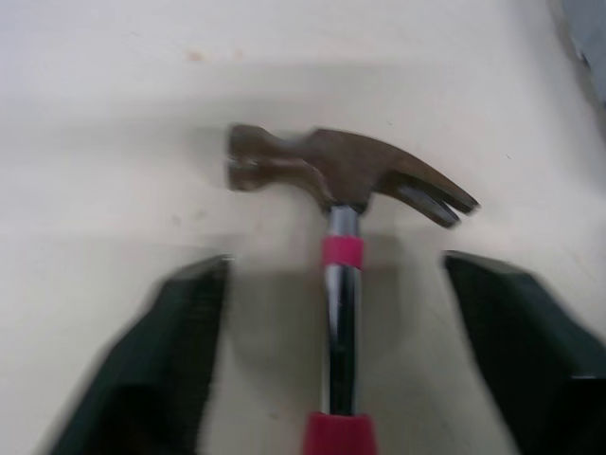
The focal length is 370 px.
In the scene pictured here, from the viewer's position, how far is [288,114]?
0.399 ft

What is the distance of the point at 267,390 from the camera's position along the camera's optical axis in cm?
9.3

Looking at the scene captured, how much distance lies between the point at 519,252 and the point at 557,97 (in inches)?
2.57

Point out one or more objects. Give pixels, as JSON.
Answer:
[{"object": "counter", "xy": [113, 113]}]

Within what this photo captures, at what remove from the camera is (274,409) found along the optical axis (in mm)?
92

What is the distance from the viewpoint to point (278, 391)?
9.3cm

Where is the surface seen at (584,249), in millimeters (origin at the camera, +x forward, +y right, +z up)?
(113, 86, -6)

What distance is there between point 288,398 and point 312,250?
0.041m

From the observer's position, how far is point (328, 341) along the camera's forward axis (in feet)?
0.289

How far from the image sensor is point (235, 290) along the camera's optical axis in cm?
10.4

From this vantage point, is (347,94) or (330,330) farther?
(347,94)

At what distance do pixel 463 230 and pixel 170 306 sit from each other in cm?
8.7

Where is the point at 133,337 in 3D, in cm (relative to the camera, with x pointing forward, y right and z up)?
(6.6, -3.1, -1.9)

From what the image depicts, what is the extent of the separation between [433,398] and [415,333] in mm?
17

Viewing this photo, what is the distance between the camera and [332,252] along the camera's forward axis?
96 mm

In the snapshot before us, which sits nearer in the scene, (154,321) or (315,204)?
(154,321)

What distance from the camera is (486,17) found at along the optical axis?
14.5cm
